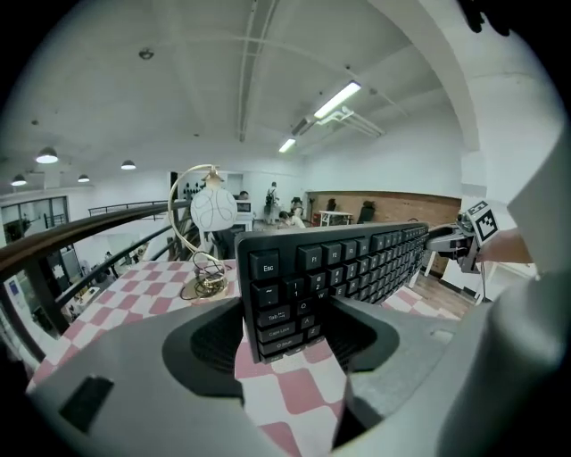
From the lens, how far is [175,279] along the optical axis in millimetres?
452

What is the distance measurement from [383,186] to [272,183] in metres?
4.424

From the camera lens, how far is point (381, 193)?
9.466 feet

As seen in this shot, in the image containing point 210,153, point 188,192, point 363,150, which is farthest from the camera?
point 188,192

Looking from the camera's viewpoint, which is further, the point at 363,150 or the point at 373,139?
the point at 363,150

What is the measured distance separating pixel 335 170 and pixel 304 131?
1767mm

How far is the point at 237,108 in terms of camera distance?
2991 mm

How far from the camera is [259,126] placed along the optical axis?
3.975m

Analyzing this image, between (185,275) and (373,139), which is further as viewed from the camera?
(373,139)

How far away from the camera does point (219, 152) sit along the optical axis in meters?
5.292

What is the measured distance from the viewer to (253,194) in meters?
6.259

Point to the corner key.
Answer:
(268,267)

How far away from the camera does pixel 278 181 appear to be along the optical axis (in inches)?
248.32

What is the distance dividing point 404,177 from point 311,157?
424.7cm

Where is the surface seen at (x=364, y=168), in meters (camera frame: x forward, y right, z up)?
(3.201, 2.168, 1.675)

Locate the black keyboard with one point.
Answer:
(357, 260)

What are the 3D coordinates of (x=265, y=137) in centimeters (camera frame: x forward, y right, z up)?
(481.6, -78.6, 374.1)

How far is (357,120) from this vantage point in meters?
2.210

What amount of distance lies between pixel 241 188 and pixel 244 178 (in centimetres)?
55.3
